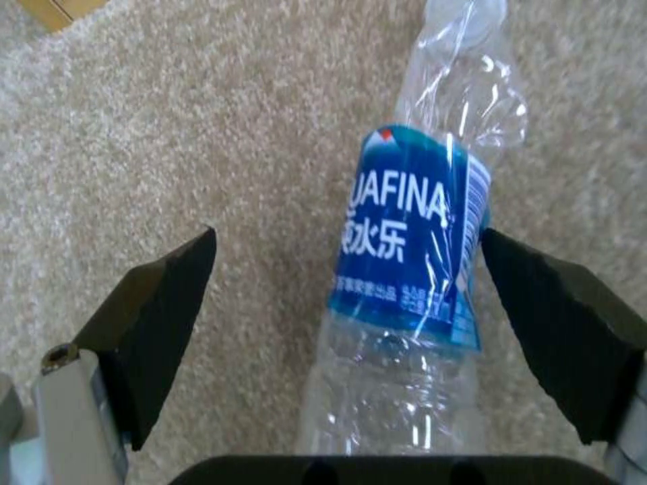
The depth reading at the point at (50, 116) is twenty-two centimetres.
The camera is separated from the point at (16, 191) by twenty-two centimetres.
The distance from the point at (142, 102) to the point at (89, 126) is four centimetres.
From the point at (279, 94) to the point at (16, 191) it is eighteen centimetres.
